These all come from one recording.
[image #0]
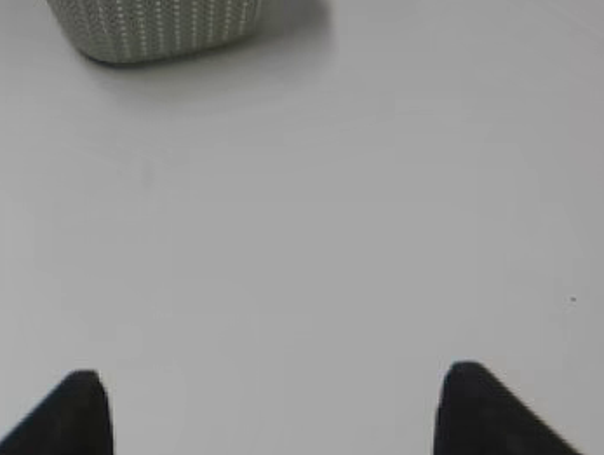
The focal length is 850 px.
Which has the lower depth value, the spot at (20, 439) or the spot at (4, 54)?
the spot at (20, 439)
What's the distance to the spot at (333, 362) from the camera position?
0.380 m
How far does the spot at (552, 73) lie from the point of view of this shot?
0.509 m
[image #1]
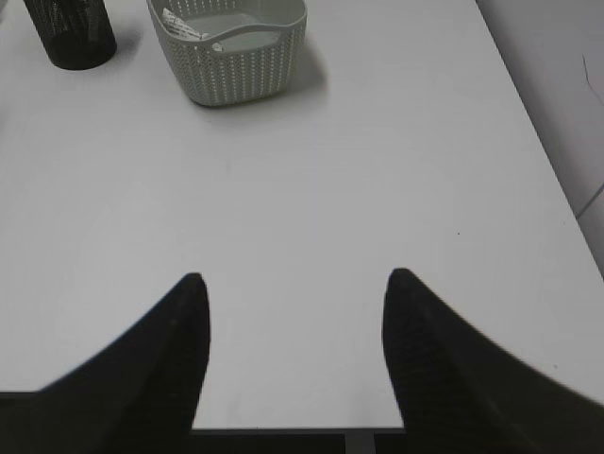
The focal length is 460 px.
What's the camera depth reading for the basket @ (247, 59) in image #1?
0.447 m
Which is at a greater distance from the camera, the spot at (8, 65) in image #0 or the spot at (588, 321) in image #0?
the spot at (8, 65) in image #0
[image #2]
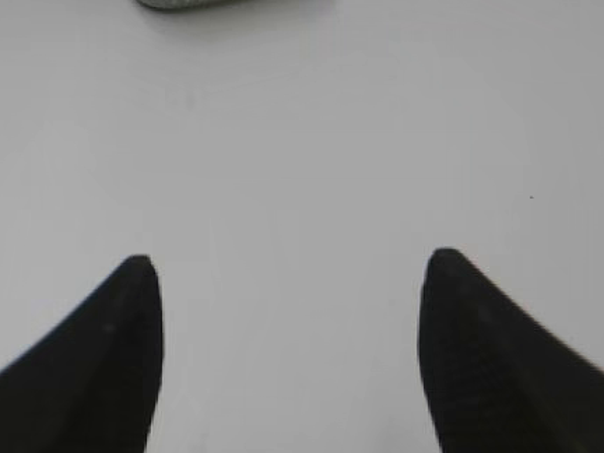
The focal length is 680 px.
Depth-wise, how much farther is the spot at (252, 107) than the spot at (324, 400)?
0.098 m
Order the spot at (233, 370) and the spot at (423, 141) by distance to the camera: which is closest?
the spot at (233, 370)
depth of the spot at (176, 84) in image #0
0.492 m
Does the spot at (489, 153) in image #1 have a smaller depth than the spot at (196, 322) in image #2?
no
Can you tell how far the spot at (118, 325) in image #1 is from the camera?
0.347 m
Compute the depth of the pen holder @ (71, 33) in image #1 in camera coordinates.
0.504 m
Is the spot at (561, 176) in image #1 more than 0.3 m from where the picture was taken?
yes
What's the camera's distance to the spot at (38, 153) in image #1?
0.452 m
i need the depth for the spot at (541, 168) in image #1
0.455 m
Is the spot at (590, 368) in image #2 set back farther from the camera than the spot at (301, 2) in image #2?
no
